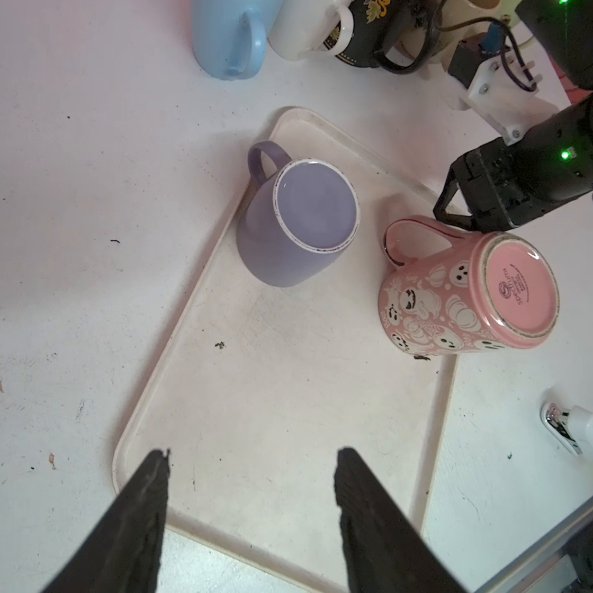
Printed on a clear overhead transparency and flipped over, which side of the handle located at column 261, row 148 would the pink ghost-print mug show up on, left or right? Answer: Left
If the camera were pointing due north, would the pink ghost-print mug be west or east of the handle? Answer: East
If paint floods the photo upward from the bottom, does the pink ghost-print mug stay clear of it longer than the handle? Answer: No
